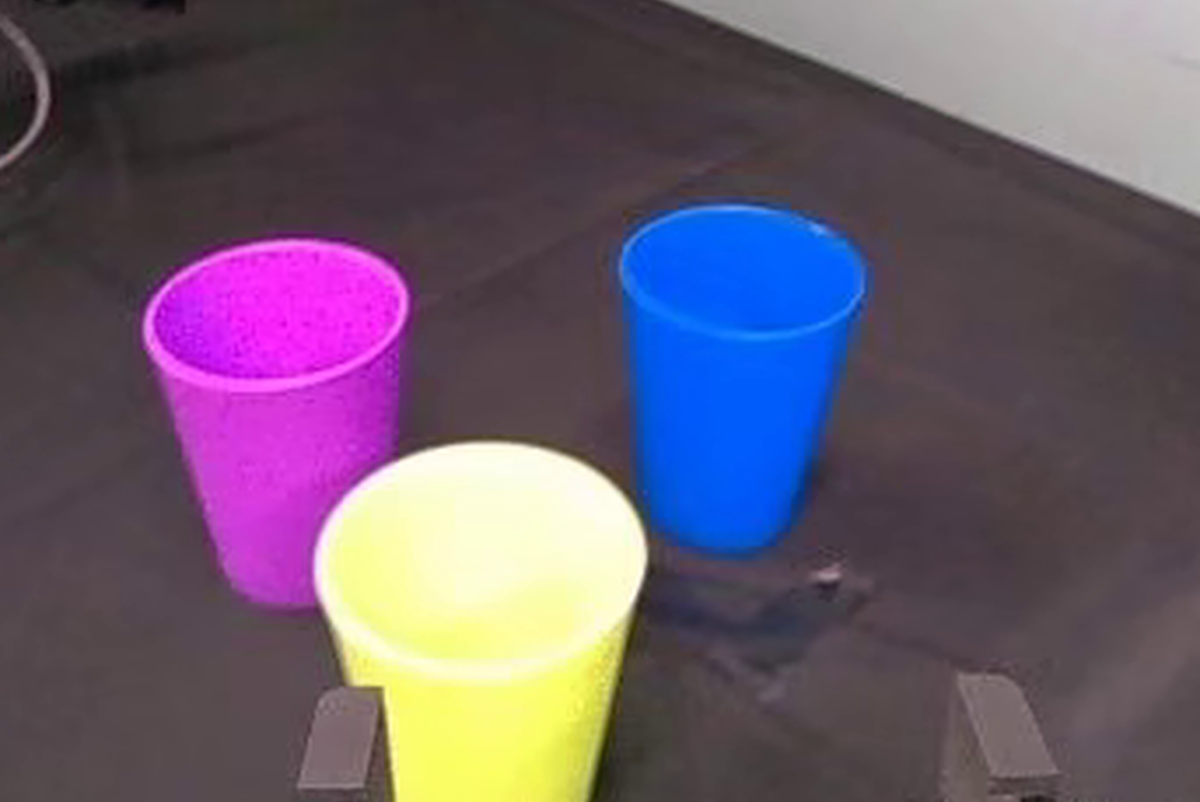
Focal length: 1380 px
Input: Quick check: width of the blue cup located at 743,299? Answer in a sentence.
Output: In reality, the blue cup located at 743,299 is 2.0 inches wide.
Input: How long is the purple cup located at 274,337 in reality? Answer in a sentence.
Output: In the real world, the longest dimension of the purple cup located at 274,337 is about 3.8 inches.
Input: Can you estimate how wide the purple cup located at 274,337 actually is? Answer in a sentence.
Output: Side to side, the width of the purple cup located at 274,337 is about 2.1 inches.
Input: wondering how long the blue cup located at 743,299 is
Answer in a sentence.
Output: The overall length of the blue cup located at 743,299 works out to 3.8 inches.
